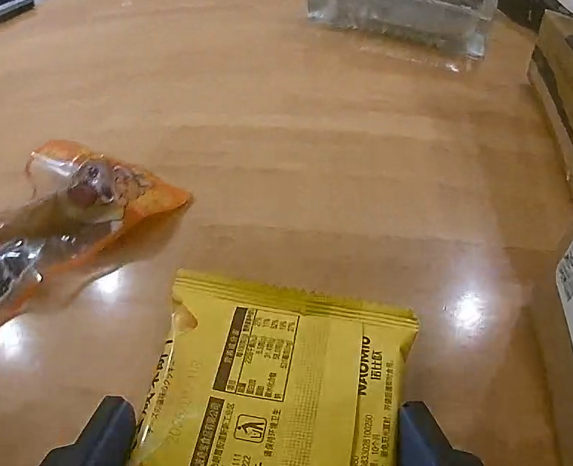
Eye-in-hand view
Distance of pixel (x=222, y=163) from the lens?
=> Somewhere near 217 millimetres.
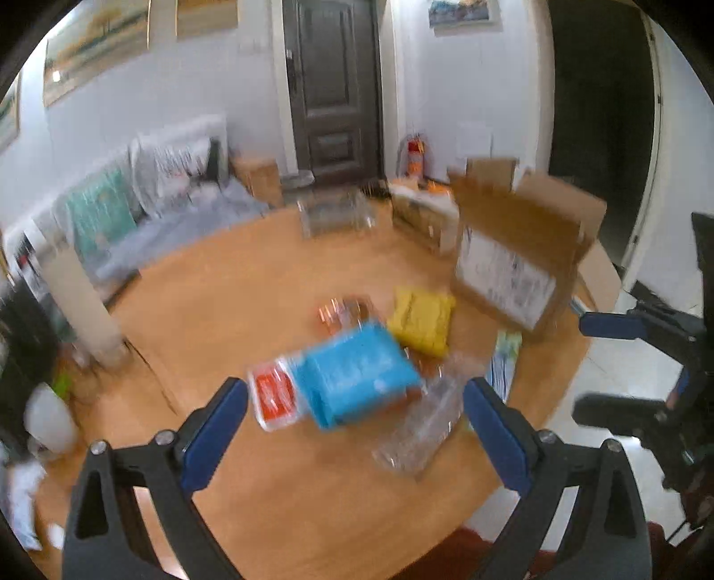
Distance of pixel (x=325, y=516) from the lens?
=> Somewhere near 167 millimetres.
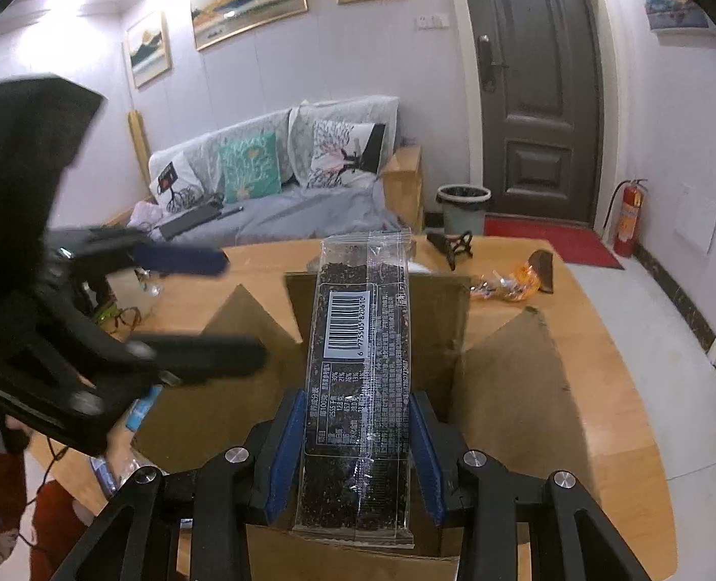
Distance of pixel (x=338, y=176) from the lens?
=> Somewhere near 1543 millimetres.
